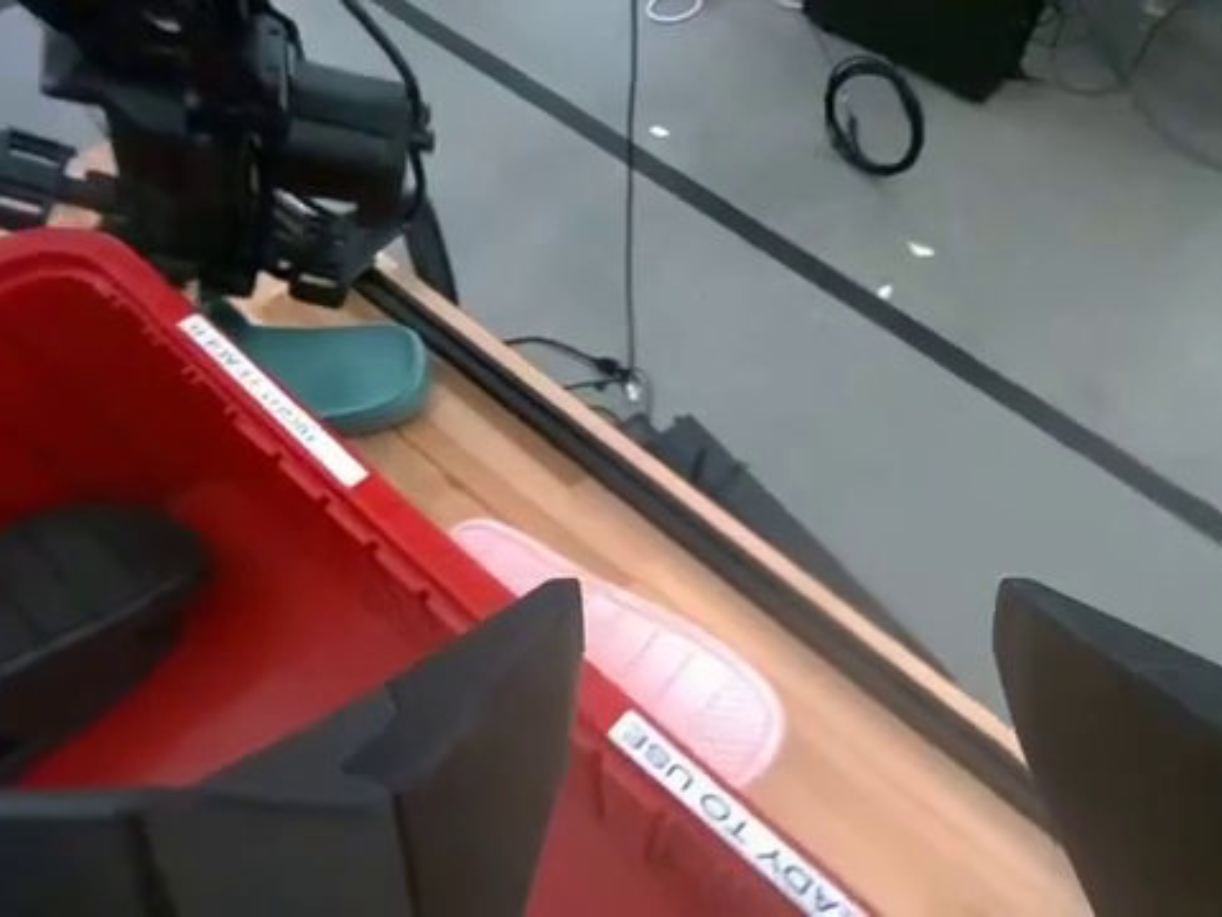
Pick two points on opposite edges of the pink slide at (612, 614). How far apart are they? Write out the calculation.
Physical span ≈ 21.0 cm
Endpoints: (512, 527), (773, 754)
Span in pixels = √((773 - 512)² + (754 - 527)²) = 346 px
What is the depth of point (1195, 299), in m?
1.93
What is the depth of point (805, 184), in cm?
200.6
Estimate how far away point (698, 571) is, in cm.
55.6
